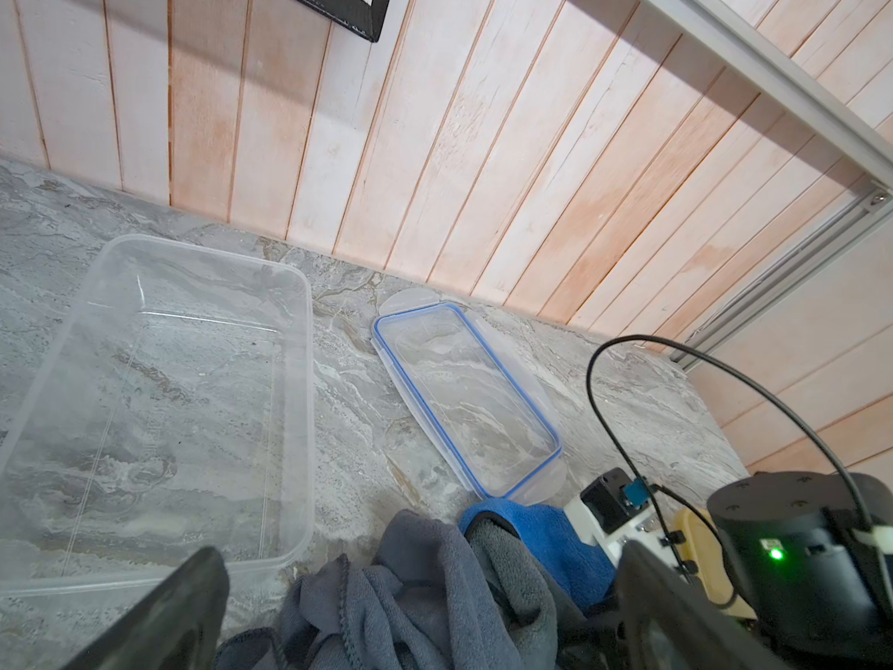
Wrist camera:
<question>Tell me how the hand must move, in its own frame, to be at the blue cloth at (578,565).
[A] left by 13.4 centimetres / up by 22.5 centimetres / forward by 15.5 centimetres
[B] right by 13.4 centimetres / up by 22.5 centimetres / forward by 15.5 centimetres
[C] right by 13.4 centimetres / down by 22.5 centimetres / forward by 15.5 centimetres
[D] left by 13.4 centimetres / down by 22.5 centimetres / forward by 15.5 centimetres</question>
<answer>[C]</answer>
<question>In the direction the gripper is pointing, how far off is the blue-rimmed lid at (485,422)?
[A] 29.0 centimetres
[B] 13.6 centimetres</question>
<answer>[A]</answer>
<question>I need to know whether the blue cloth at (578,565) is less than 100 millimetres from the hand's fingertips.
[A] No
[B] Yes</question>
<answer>[A]</answer>
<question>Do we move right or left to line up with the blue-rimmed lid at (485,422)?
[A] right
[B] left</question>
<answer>[A]</answer>
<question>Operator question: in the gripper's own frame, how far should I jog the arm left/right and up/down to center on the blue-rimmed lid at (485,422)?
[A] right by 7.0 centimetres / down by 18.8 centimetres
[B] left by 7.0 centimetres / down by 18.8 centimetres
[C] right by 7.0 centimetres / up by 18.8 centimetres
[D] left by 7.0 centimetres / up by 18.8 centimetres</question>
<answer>[A]</answer>
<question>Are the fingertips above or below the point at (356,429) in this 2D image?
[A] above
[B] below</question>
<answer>[B]</answer>
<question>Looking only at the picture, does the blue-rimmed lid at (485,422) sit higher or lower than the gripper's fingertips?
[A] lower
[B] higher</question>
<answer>[B]</answer>
